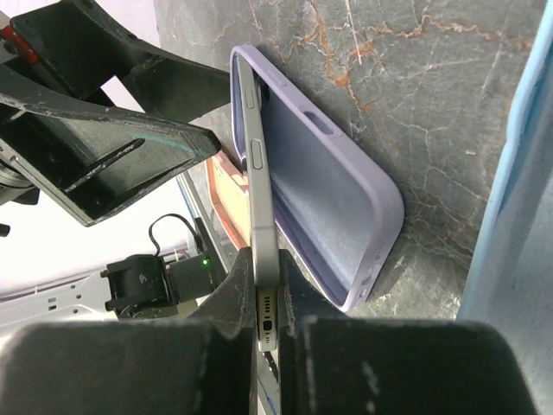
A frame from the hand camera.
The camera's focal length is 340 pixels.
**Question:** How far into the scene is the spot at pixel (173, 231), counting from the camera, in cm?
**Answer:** 85.0

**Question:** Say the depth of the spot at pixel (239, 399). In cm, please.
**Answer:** 5.8

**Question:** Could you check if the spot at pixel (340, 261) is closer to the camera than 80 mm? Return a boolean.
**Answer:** False

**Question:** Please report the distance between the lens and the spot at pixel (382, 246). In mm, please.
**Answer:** 120

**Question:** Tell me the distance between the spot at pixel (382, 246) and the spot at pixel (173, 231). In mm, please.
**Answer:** 788

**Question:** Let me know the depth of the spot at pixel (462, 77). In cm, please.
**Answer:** 8.6

